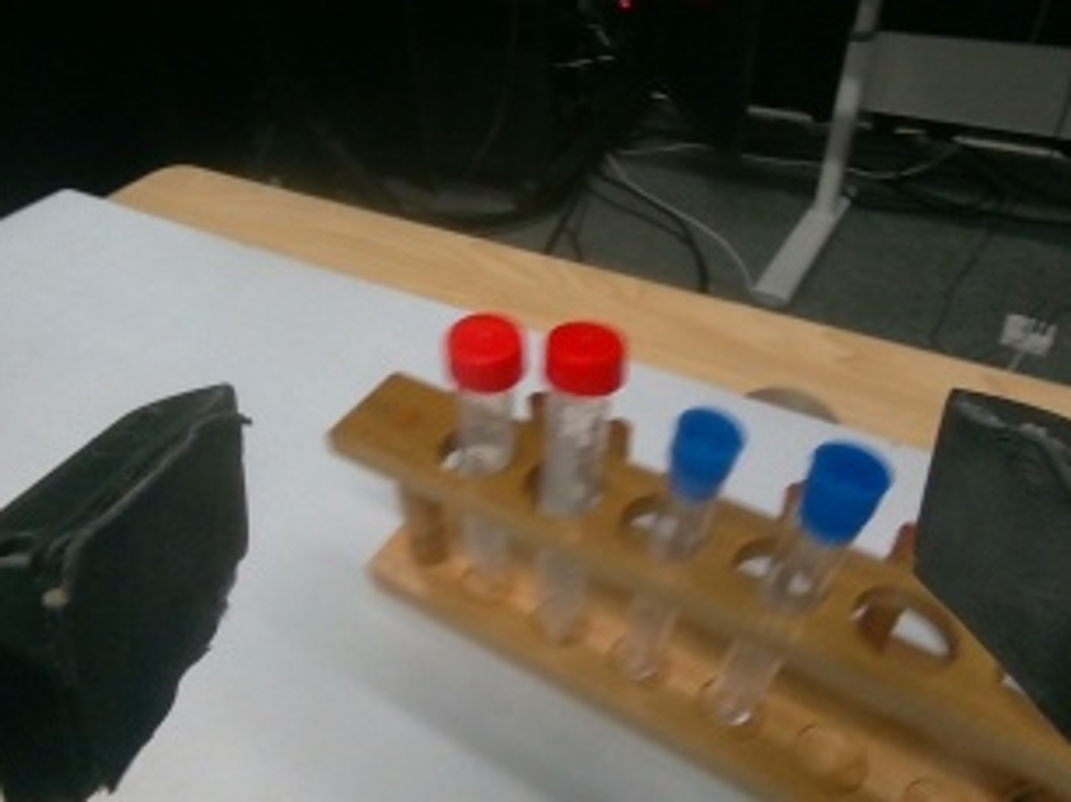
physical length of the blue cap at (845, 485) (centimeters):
2.2
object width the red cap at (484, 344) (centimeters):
1.8
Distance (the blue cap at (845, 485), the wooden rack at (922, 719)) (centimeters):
5.8
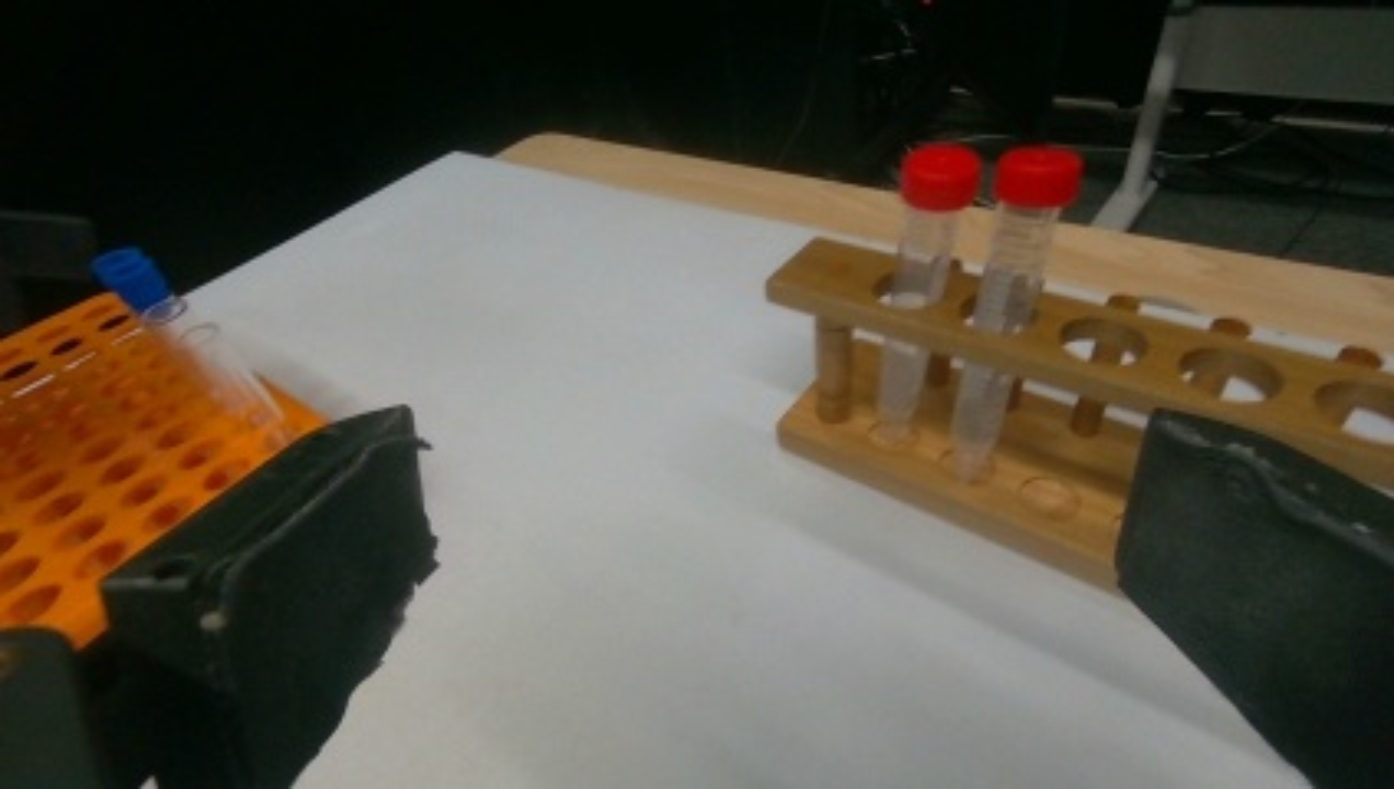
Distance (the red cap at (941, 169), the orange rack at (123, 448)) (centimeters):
33.2
